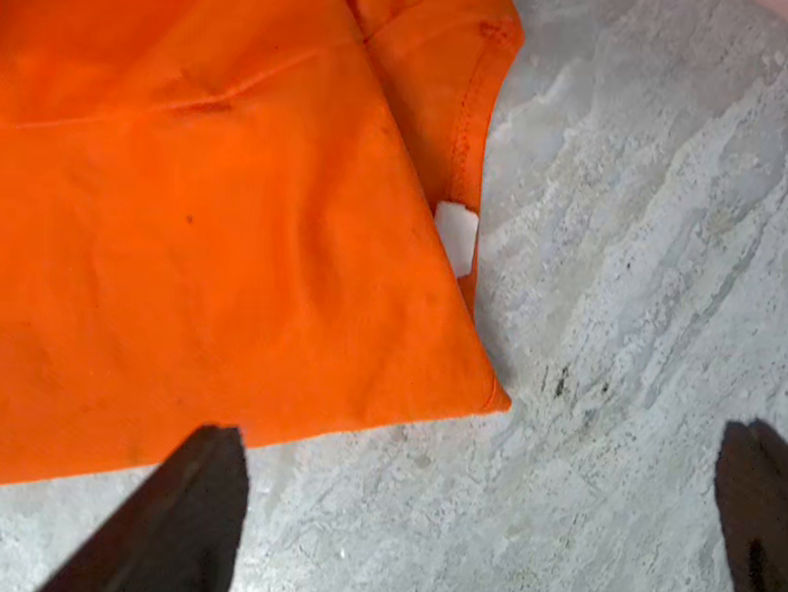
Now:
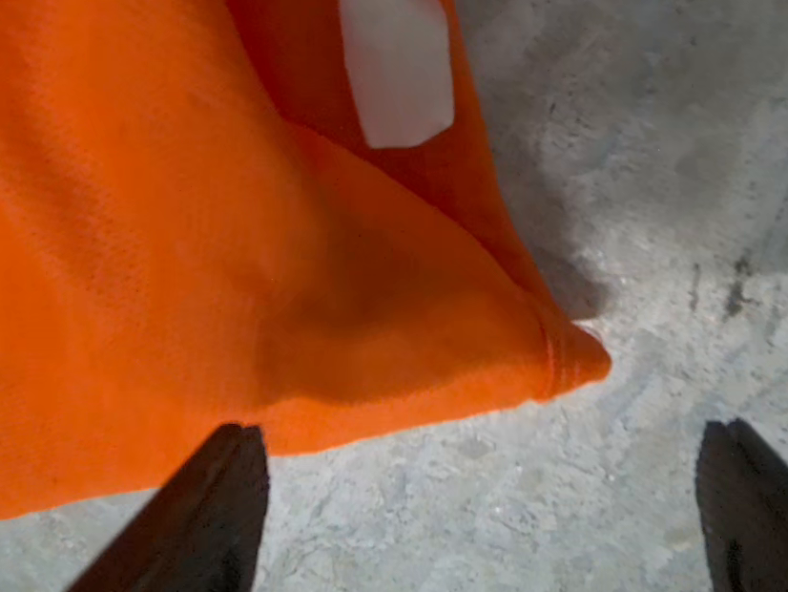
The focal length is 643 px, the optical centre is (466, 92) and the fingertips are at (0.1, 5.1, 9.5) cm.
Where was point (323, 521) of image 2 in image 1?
[321, 507]
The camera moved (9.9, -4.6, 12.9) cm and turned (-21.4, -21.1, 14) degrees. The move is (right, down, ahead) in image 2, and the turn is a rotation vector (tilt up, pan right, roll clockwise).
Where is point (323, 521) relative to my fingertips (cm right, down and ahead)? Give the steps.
Same point in image 1: (321, 507)
Lens distortion: small
Corrected for the turn = (321, 507) rotated by (21.4, 21.1, -14) degrees = (629, 216)
Shift in x = 629 − 323 = 306 px
Pixels from centre = 629 − 466 = 163 px
Depth = (focal length × move right − pixels from centre × move ahead) ÷ shift = (643 × 9.9 − 163 × 12.9) ÷ 306 = (6365.7 − 2102.7) ÷ 306 = 4263 ÷ 306 = 13.9 cm
Right of the camera ≈ -3.1 cm
Down from the camera ≈ 8.6 cm
From the fingertips = (right, down, depth) − fingertips = (-3.1, 8.6, 13.9) − (0.1, 5.1, 9.5) = (-3.2, 3.5, 4.4) cm
Would the fingertips close on that exact spot? no
